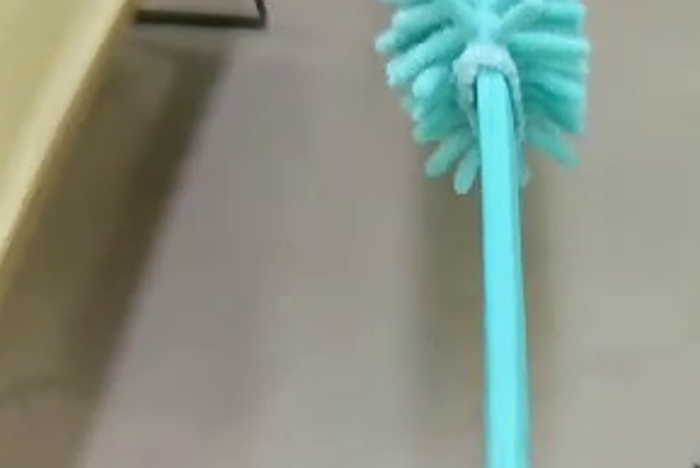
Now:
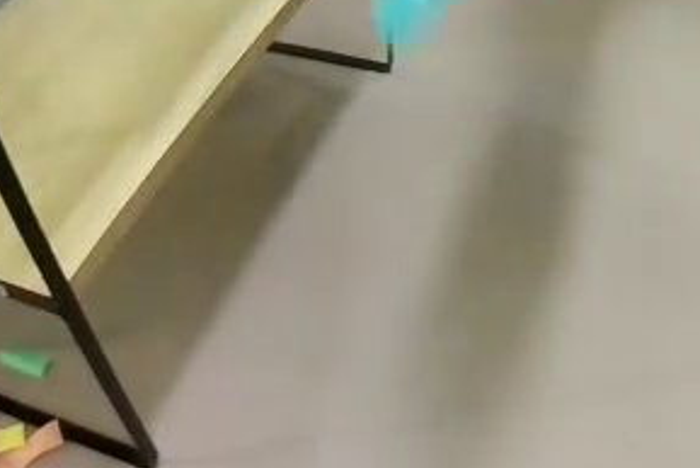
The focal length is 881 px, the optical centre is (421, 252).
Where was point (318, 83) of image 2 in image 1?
[187, 52]
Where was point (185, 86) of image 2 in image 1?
[24, 140]
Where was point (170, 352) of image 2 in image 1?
[76, 408]
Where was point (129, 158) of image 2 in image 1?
out of view
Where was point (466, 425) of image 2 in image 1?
[403, 447]
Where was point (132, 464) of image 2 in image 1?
out of view
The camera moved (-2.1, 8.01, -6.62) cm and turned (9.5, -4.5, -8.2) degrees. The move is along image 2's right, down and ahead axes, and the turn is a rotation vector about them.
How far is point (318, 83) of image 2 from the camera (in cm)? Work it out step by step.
In image 1: (187, 52)
Lens distortion: too large to triangulate
Estimated depth ≈ 72.9 cm
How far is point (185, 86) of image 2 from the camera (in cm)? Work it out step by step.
In image 1: (24, 140)
Lens distortion: too large to triangulate
Estimated depth ≈ 47.0 cm
